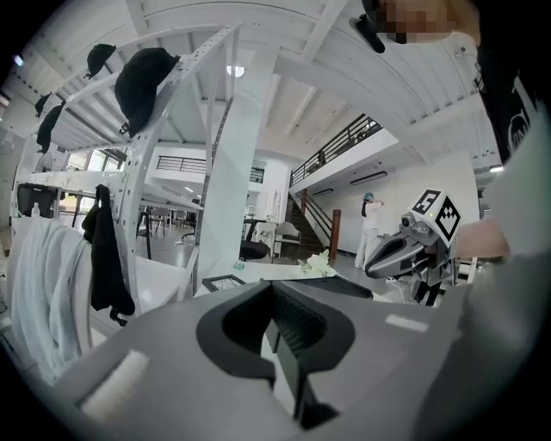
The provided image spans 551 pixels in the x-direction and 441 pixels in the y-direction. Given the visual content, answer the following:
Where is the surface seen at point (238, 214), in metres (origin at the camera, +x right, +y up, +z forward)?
(-0.174, 0.022, 0.662)

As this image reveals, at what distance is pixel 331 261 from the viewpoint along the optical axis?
293.8 centimetres

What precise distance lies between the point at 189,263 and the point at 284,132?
7053mm

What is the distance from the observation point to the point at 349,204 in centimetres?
408.8

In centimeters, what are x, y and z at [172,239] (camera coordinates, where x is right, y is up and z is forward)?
(-250.0, -52.4, 276.3)

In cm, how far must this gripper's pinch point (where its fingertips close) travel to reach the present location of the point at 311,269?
40.6

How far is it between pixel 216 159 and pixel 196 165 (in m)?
5.922

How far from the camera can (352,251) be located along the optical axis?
376.1cm

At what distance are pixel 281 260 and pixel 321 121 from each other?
5.906 metres

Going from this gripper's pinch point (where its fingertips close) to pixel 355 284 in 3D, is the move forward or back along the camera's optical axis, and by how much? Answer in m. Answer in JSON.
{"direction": "forward", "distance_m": 0.178}

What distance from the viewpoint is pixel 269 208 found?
138.56 inches

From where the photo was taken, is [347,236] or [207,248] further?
[347,236]

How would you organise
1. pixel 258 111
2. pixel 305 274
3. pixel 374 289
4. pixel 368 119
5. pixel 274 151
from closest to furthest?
pixel 305 274 < pixel 258 111 < pixel 374 289 < pixel 368 119 < pixel 274 151

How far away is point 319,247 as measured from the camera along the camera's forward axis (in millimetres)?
3608

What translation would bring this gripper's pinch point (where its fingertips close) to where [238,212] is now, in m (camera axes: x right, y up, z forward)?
(-0.187, 0.084, 0.551)

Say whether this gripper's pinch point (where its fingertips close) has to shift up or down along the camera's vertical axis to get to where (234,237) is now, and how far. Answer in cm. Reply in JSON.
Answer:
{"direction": "down", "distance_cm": 4.6}

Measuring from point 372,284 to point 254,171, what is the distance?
262.88 inches

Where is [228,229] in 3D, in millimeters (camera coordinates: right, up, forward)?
(-227, -59, 649)

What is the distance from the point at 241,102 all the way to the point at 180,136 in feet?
1.475

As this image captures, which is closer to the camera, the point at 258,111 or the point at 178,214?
the point at 258,111

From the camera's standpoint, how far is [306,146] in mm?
5765

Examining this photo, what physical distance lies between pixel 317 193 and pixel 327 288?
5.482 meters

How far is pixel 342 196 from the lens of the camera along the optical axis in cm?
441.0

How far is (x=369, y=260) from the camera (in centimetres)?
19.7

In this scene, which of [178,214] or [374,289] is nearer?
[374,289]

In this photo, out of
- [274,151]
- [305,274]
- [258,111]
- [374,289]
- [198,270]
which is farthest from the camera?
[274,151]

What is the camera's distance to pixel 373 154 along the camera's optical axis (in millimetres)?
2157
